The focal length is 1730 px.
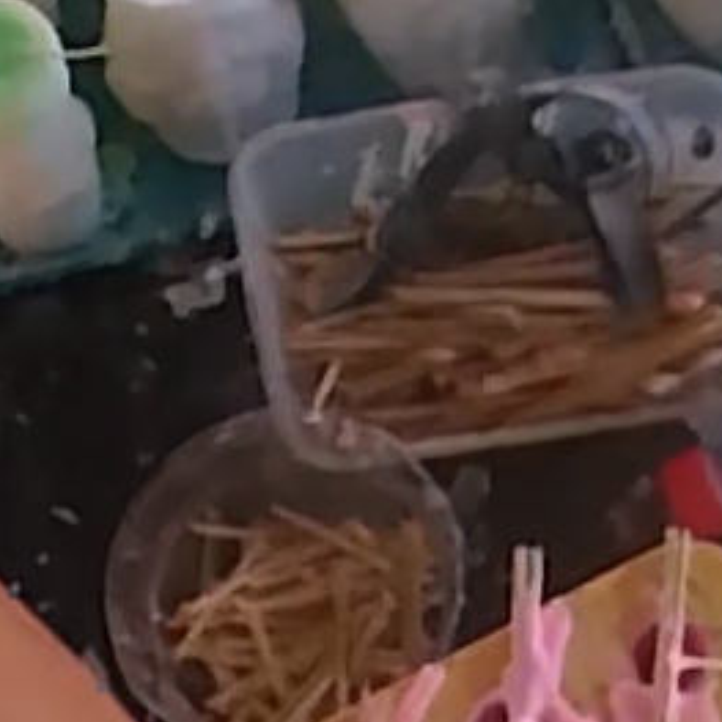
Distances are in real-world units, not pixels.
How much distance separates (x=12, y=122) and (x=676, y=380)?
0.783ft

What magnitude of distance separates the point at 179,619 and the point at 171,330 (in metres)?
0.114

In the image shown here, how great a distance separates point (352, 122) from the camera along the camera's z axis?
1.863 feet

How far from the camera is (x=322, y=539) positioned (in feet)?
1.861

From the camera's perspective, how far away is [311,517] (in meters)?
0.581

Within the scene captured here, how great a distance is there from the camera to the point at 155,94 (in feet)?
2.142

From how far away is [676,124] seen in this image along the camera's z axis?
577mm

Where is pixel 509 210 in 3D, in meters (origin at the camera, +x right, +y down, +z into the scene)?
(0.051, -0.052, 0.591)

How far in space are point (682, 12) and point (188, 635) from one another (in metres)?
0.300

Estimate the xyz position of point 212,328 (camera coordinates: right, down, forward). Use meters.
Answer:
(-0.053, -0.012, 0.617)

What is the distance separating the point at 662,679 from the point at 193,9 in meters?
0.326

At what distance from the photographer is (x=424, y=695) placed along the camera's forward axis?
36.9cm

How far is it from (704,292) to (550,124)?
2.95 inches

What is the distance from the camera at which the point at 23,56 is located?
587 mm

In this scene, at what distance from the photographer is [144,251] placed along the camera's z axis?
675mm

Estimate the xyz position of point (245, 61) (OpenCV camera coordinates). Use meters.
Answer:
(-0.042, -0.110, 0.630)

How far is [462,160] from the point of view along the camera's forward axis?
574 millimetres
